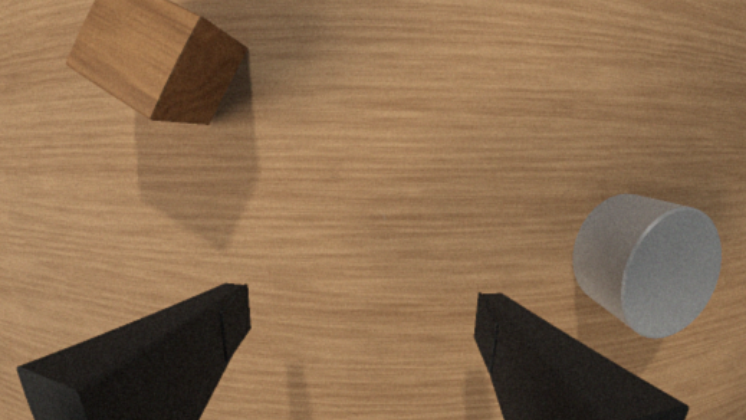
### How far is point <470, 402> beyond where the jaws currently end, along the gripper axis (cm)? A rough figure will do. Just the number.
5

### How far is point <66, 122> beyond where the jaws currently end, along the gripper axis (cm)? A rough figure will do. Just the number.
4

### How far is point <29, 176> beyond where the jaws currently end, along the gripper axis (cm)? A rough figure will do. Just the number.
4

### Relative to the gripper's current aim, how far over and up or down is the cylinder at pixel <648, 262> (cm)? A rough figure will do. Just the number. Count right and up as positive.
[10, 1]

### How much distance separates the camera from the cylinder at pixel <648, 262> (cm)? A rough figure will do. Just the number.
12

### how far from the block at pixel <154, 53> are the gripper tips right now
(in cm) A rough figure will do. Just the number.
10

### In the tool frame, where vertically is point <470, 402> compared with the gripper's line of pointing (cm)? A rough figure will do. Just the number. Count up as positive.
-7

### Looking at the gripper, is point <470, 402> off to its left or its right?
right

